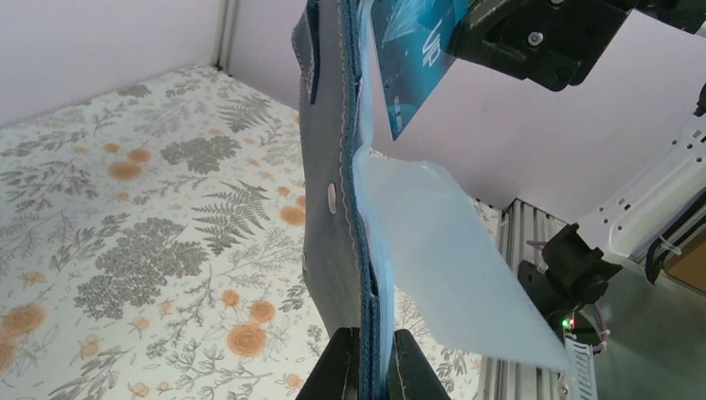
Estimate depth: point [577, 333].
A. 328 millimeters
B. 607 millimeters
B.
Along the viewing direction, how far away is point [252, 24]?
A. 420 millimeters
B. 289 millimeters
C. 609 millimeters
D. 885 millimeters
D.
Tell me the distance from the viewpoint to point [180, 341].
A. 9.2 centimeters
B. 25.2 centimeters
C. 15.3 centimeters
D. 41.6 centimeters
D.
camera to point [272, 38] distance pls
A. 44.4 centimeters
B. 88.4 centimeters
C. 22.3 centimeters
B.
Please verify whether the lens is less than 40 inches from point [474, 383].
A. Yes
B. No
A.
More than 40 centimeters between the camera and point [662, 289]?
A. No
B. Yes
B.
